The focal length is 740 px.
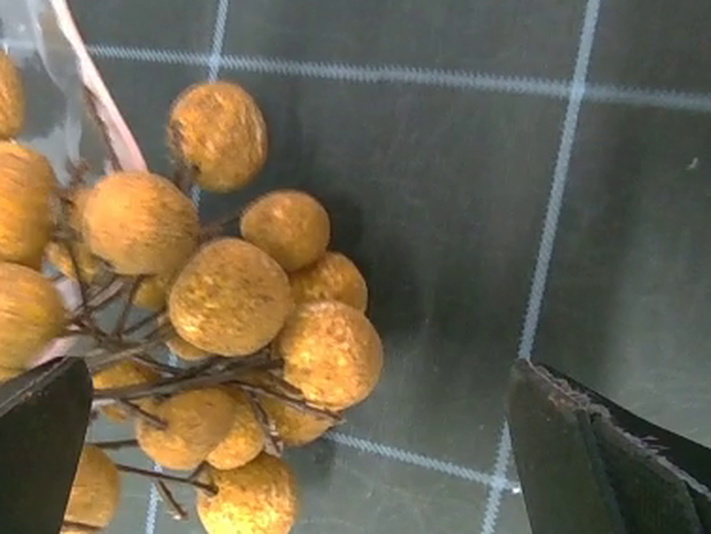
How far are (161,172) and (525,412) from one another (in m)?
0.15

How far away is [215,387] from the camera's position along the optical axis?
7.01 inches

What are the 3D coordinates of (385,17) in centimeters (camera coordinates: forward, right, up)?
(21.5, 0.8, 7.1)

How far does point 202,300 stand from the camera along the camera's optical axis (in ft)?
0.52

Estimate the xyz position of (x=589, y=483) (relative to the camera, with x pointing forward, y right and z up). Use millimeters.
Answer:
(110, 34, -32)

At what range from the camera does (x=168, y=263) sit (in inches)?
6.46

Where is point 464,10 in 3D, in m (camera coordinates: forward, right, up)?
(0.208, 0.030, 0.071)

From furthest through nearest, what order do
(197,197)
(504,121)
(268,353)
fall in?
(197,197)
(504,121)
(268,353)

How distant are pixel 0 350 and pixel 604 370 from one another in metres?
0.15

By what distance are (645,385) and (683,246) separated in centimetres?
3.7

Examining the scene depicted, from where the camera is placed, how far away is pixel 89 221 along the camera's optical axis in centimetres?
16.1

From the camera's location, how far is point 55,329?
152mm

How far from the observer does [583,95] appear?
0.20 meters

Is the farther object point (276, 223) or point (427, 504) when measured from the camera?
point (427, 504)

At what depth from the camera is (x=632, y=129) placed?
0.20 m

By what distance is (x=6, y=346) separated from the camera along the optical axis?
146mm

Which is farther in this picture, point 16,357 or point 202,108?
point 202,108

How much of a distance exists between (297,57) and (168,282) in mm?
90

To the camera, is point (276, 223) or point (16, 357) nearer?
point (16, 357)

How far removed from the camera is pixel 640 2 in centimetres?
19.4

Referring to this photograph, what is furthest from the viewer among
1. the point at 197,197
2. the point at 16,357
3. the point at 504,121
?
the point at 197,197

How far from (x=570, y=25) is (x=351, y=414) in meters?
0.12

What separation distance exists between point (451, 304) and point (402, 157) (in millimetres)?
44
